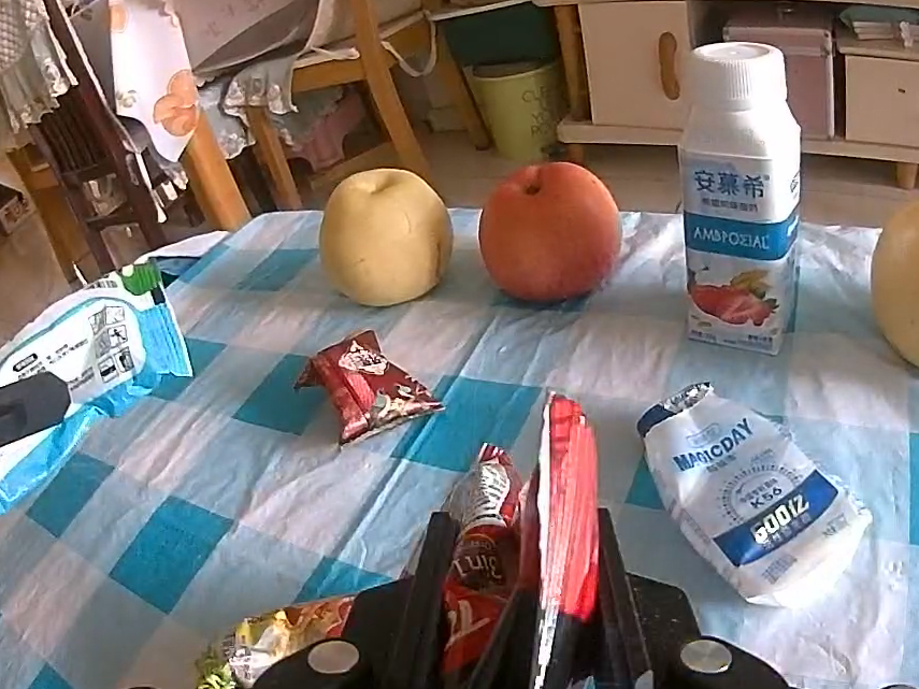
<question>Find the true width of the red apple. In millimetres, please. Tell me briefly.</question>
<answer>Somewhere near 74mm.</answer>
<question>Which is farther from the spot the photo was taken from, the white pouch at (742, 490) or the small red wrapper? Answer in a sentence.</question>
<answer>The small red wrapper sits farther back.</answer>
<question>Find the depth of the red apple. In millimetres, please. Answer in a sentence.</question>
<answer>I'd say 324mm.</answer>
